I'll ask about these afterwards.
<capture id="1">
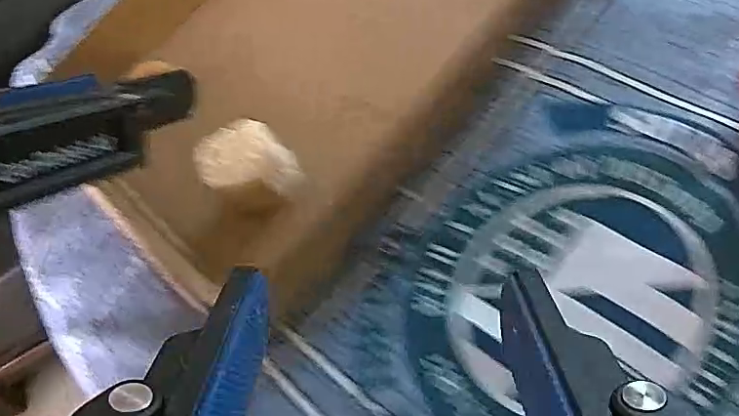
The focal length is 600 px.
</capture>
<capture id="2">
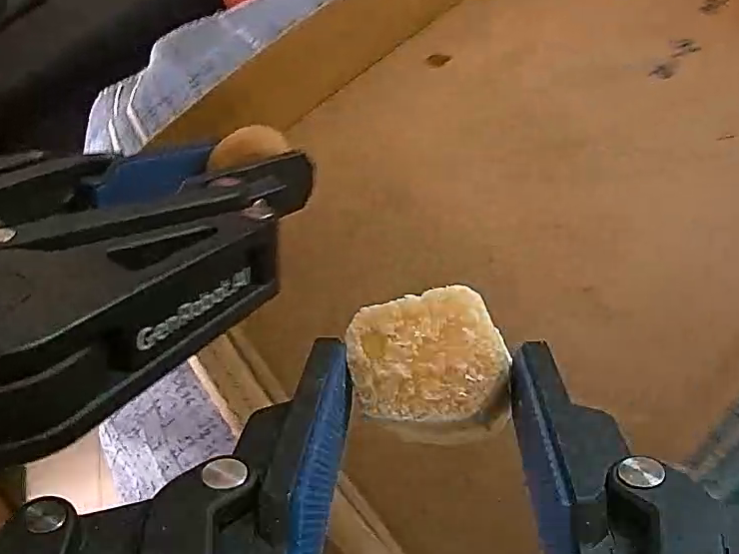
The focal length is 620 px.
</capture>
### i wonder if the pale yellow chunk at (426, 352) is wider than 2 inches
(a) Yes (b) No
b

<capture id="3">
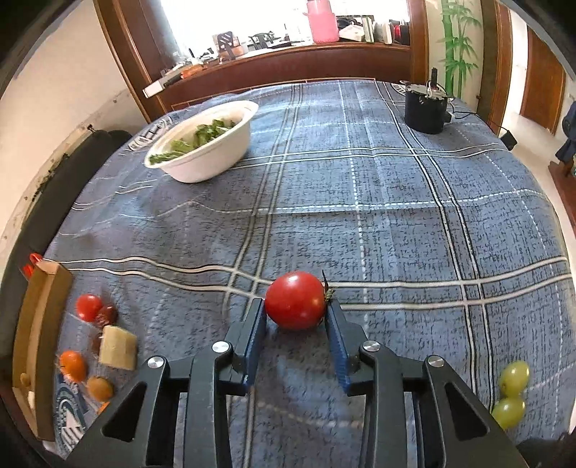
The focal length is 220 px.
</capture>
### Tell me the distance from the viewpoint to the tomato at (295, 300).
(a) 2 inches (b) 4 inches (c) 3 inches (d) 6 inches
b

